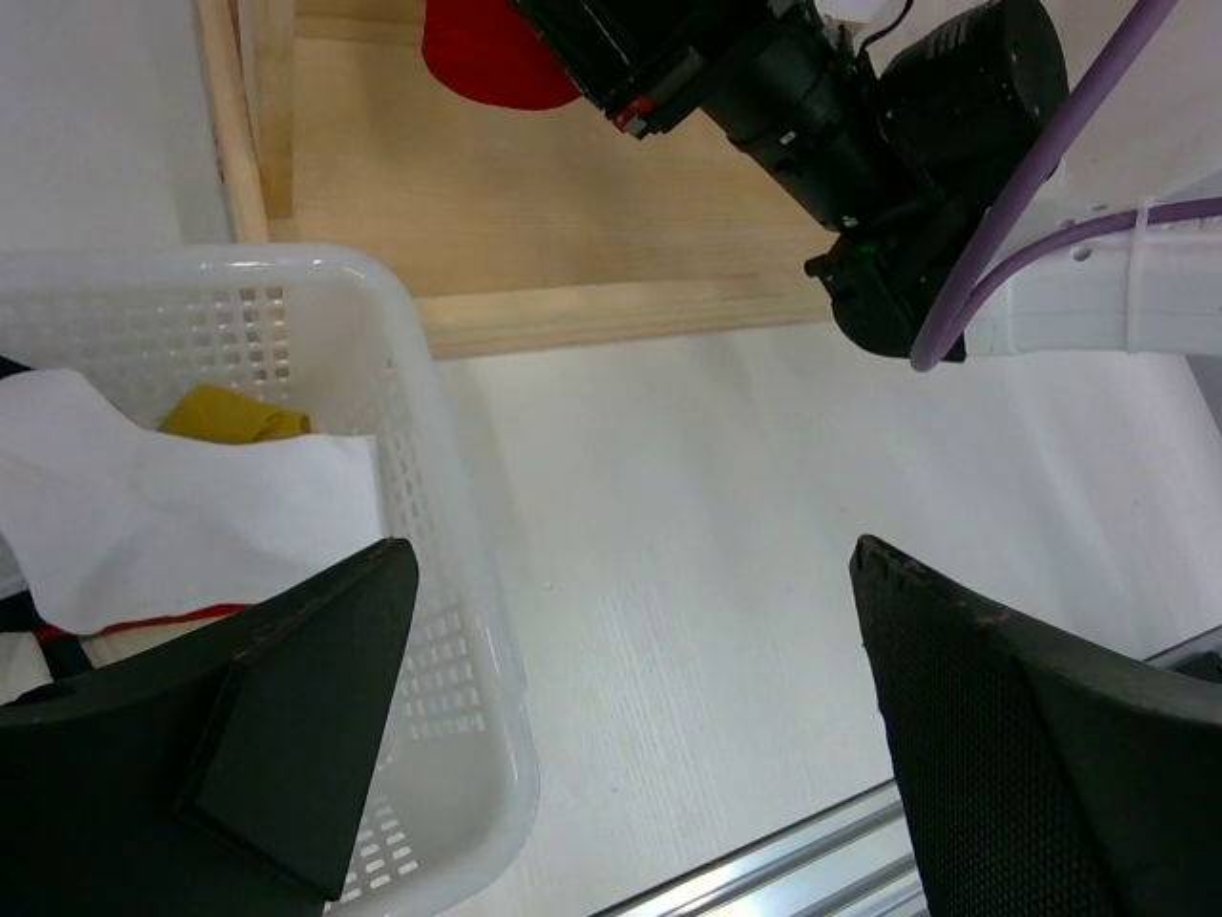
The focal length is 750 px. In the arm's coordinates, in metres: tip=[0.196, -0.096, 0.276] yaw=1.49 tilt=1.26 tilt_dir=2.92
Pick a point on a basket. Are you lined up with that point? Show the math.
Basket: pixel (411, 409)
Going straight down, the gripper lands at: (470, 646)
Error right in the picture ~ -0.032 m
Error up in the picture ~ 0.095 m
Picture right, in the arm's axes = (cos(yaw), sin(yaw)) = (cos(1.49), sin(1.49)) = (0.081, 0.997)
Picture up, in the arm's axes = (-sin(yaw), cos(yaw)) = (-0.997, 0.081)
Move = error right * picture right + error up * picture up = -0.032 * (0.081, 0.997) + 0.095 * (-0.997, 0.081) = (-0.097, -0.024) m
Target = tip + move = (0.196, -0.096) + (-0.097, -0.024) = (0.099, -0.120) m
Distance to move = sqrt((-0.097)**2 + (-0.024)**2) = 0.100 m
Lined up (within 0.02 m)? 0.100 >= 0.02, so no
